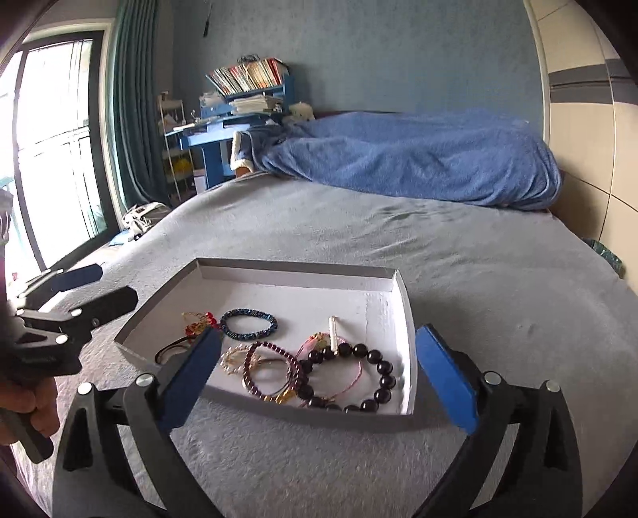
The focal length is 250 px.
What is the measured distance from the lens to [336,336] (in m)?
0.249

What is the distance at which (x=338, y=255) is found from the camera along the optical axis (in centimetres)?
41.4

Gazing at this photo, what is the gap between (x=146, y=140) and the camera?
4.825ft

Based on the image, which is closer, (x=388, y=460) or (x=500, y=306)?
(x=388, y=460)

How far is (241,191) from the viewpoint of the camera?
2.574 ft

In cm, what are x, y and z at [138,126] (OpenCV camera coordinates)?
(-140.5, -106.8, 134.7)

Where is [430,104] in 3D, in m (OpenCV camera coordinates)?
(0.766, -1.047, 1.262)

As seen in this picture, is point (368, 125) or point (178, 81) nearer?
point (368, 125)

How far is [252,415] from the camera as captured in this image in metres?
0.170

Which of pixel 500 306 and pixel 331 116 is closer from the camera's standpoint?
pixel 500 306

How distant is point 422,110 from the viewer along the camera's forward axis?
130.3 centimetres

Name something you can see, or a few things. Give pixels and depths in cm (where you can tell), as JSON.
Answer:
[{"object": "bed", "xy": [438, 247], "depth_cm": 42.6}, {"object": "thin pink cord", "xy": [357, 378]}, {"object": "purple bead bracelet", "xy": [255, 358]}, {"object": "tray", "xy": [407, 320], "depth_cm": 22.0}, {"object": "blue desk", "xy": [223, 131], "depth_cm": 132.2}]

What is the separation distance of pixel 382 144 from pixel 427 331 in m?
0.925

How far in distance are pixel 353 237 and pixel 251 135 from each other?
784 mm

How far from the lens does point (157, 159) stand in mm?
1634

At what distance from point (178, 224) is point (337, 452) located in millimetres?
613

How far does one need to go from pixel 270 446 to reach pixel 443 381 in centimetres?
14.3

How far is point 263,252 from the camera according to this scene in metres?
0.434
